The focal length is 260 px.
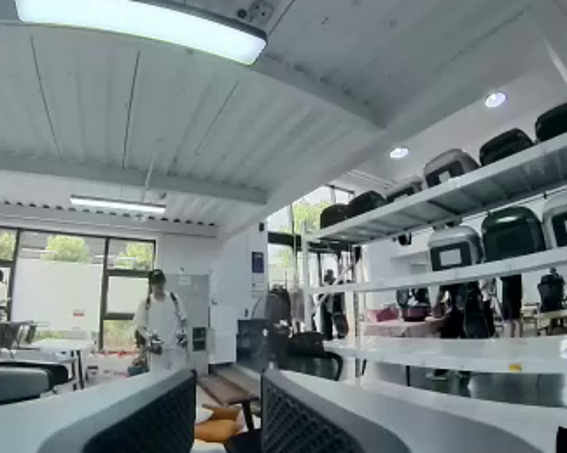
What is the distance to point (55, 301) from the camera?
323.9cm

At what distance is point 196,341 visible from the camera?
406.9 centimetres

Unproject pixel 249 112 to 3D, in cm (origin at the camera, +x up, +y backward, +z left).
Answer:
(98.4, -217.1, 26.9)

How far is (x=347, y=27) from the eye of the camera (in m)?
1.455

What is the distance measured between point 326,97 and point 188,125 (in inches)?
47.70

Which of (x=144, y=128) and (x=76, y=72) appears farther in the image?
(x=144, y=128)

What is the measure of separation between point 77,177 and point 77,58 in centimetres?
148.6

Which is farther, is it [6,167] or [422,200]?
[6,167]

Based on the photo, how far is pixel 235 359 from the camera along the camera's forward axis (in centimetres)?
428.5

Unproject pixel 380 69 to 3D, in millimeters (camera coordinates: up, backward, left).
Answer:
(1152, -1802, -748)

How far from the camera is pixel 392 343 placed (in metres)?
1.698

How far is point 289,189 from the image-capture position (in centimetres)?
327.5

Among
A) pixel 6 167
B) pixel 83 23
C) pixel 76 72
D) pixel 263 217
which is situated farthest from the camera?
pixel 263 217

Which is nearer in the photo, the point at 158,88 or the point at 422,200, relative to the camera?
the point at 422,200

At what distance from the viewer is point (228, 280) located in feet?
16.548

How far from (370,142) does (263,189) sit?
5.606 ft

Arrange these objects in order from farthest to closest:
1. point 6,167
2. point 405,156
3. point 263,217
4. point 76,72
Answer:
point 405,156, point 263,217, point 6,167, point 76,72

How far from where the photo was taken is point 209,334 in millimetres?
4143

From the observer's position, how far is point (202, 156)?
2.700 meters

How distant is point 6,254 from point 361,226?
5.338 meters

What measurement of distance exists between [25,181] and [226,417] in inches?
151.74

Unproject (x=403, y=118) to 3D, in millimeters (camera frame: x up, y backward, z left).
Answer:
(885, -2075, -1002)

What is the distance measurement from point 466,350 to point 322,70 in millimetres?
1980
